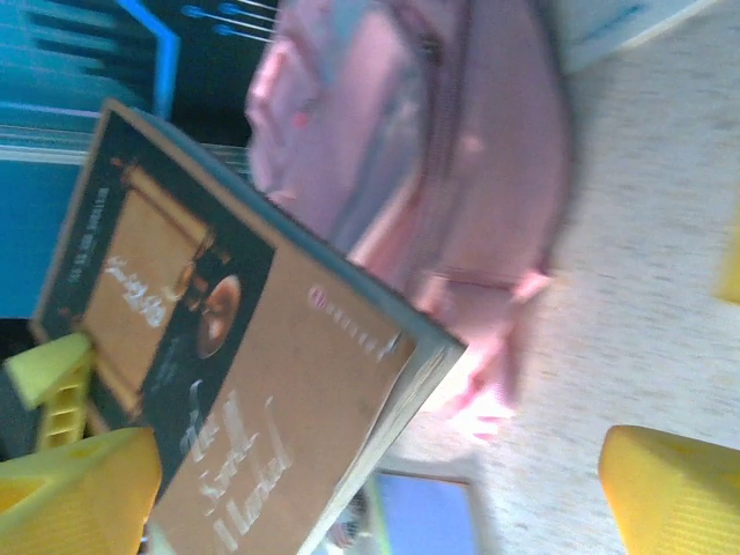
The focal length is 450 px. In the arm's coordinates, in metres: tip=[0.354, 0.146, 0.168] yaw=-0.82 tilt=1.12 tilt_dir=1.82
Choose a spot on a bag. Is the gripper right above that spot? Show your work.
Bag: pixel (461, 150)
Going straight down, the gripper lands: right of the image
Offset right in the image ≈ -0.087 m
Offset up in the image ≈ 0.095 m
Image right, in the arm's axes = (cos(yaw), sin(yaw)) = (cos(-0.82), sin(-0.82)) = (0.682, -0.731)
Image up, in the arm's axes = (-sin(yaw), cos(yaw)) = (0.731, 0.682)
Move = offset right × image right + offset up × image up = -0.087 × (0.682, -0.731) + 0.095 × (0.731, 0.682) = (0.010, 0.128) m
Target = tip + move = (0.354, 0.146) + (0.010, 0.128) = (0.364, 0.274) m
Distance to move = √(0.010² + 0.128²) = 0.128 m
Lined up (within 0.02 m)? 0.128 ≥ 0.02, so no
